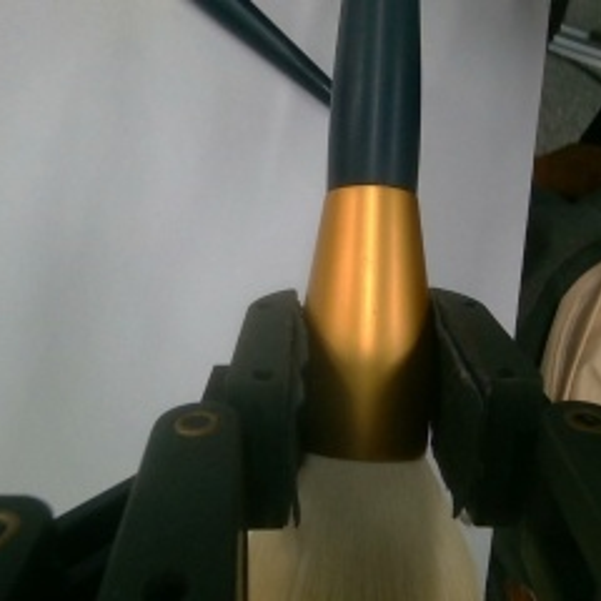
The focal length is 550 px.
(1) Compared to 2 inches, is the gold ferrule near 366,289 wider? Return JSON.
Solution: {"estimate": false}
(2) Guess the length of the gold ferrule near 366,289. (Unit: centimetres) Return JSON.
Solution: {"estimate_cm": 3.9}
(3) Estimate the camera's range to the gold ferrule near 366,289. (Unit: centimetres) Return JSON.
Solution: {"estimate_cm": 7.7}
